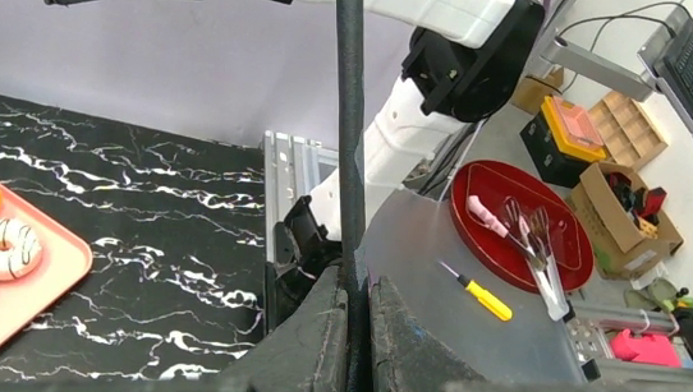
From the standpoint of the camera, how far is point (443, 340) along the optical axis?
2.518 feet

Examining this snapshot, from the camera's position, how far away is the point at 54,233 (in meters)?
0.65

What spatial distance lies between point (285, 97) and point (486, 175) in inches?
16.42

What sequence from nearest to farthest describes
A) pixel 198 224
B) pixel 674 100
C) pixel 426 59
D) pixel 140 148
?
pixel 426 59
pixel 674 100
pixel 198 224
pixel 140 148

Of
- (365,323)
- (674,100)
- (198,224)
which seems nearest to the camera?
(365,323)

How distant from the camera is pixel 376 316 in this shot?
0.10m

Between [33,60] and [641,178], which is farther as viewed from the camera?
[641,178]

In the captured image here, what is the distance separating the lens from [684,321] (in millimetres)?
988

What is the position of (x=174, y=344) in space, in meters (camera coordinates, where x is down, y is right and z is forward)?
(0.165, -0.190, 0.617)

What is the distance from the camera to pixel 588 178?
8.353 ft

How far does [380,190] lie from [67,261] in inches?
14.24

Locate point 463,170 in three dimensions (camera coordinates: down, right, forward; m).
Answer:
(-0.047, 0.218, 1.020)

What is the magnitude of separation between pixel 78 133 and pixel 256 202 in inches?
10.06

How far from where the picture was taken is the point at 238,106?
0.86 m

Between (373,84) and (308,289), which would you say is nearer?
(308,289)

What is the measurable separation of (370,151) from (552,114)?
97.40 inches

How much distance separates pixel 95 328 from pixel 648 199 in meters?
2.48

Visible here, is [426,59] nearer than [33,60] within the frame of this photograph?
Yes

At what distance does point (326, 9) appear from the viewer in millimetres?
752

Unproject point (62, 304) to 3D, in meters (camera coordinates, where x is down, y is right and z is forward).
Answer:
(0.117, -0.304, 0.599)

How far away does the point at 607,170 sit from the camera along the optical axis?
2556 mm

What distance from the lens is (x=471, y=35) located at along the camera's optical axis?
43.2 centimetres

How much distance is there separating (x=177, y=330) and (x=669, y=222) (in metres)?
2.40
